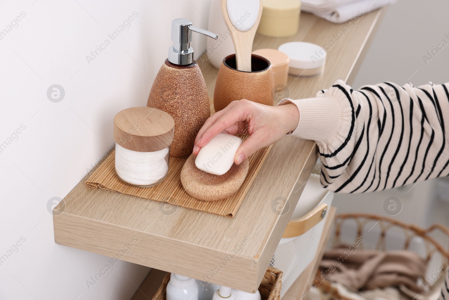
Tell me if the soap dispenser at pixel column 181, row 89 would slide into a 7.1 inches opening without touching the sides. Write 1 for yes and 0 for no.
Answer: 1
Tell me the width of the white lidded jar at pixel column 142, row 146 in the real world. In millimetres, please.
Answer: Roughly 68 millimetres.
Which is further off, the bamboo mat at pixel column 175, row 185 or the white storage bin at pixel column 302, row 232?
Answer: The white storage bin is farther.
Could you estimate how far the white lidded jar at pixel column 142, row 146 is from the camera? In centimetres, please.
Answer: 77.1 centimetres.
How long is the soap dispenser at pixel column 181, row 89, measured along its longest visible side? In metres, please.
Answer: 0.183 metres end to end.
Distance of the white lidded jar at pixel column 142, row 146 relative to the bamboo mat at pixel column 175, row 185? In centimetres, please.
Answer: They're about 9.6 centimetres apart.
